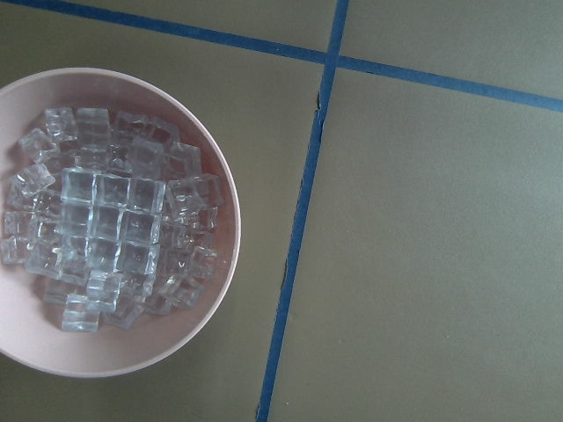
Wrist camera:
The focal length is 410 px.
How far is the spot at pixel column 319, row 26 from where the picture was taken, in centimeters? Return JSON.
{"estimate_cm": 35.1}

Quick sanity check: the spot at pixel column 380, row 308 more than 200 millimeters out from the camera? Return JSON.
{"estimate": true}

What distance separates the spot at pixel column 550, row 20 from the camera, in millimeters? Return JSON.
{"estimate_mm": 354}

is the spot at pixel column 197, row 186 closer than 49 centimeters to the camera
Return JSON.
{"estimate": true}

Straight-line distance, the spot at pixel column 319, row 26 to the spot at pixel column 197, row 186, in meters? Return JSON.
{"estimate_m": 0.177}

